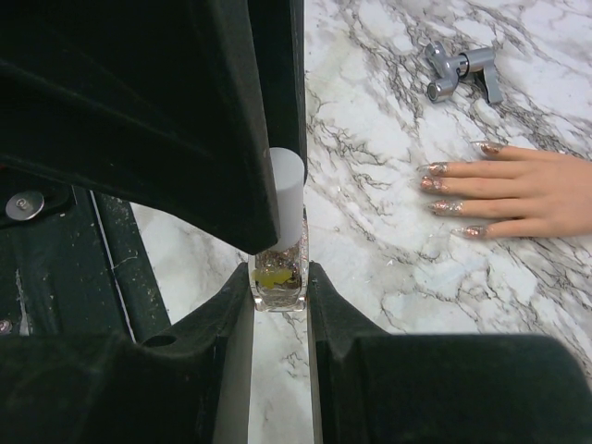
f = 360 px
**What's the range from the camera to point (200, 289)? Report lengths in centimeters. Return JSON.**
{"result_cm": 27.9}

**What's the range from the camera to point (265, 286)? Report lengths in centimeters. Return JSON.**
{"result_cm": 12.0}

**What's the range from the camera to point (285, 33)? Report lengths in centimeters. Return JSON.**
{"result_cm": 8.3}

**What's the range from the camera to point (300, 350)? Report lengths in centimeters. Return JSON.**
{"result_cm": 25.9}

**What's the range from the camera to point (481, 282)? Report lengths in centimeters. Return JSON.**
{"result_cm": 29.0}

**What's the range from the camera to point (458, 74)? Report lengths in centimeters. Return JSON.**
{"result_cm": 38.5}

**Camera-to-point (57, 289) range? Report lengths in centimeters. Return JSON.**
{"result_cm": 27.5}

